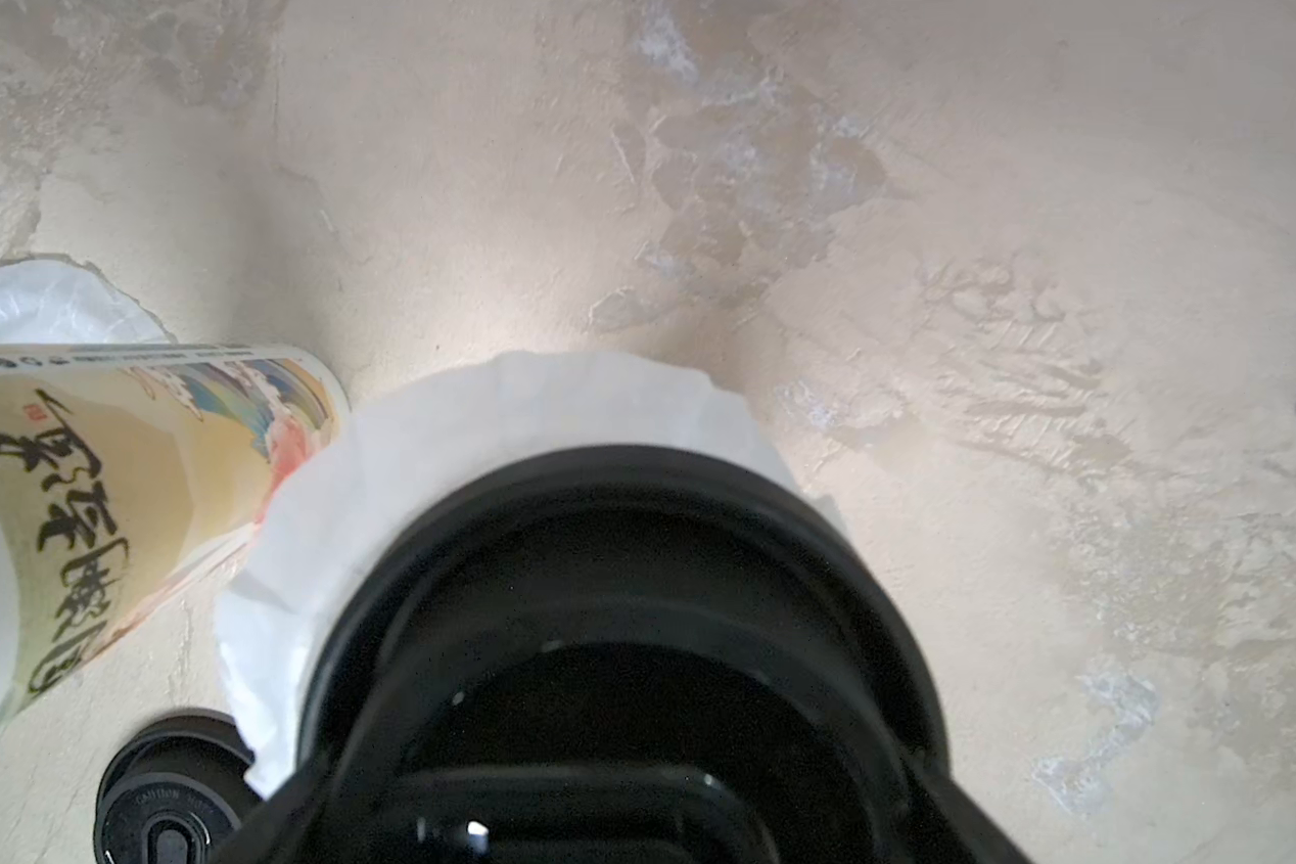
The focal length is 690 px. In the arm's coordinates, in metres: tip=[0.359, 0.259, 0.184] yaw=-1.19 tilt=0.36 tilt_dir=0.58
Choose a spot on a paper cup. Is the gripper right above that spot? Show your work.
Paper cup: at (75, 526)
Going straight down, the gripper lands at: (620, 794)
Offset right in the picture ≈ -0.112 m
Offset up in the picture ≈ 0.021 m
Picture right, in the arm's axes = (cos(yaw), sin(yaw)) = (cos(-1.19), sin(-1.19)) = (0.372, -0.928)
Picture up, in the arm's axes = (-sin(yaw), cos(yaw)) = (0.928, 0.372)
Move = offset right · picture right + offset up · picture up = -0.112 · (0.372, -0.928) + 0.021 · (0.928, 0.372) = (-0.022, 0.112) m
Goal = tip + move = (0.359, 0.259) + (-0.022, 0.112) = (0.337, 0.371) m
Distance to move = √((-0.022)² + 0.112²) = 0.114 m
Lined up (within 0.02 m)? 0.114 ≥ 0.02, so no
